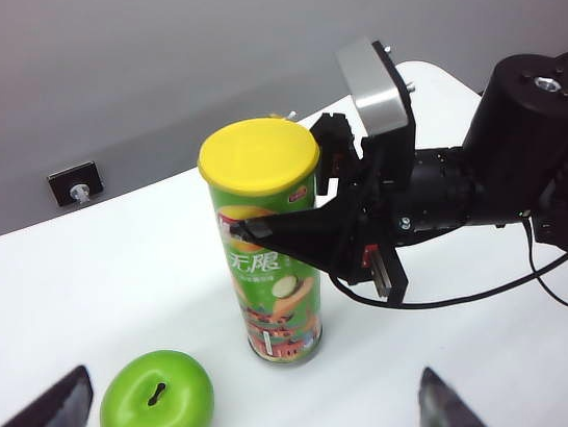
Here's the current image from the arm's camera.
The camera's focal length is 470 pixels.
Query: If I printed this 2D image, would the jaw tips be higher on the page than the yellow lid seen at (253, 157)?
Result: No
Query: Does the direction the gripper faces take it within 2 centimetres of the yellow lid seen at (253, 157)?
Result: No
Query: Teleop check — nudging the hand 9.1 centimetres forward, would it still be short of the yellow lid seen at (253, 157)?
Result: Yes
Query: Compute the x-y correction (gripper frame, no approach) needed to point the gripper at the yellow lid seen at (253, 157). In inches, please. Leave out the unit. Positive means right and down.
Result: [-0.7, 1.3]
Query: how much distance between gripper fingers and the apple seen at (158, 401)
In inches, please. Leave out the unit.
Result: 11.1
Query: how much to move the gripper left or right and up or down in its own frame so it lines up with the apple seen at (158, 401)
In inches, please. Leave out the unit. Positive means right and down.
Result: [-3.6, 8.4]
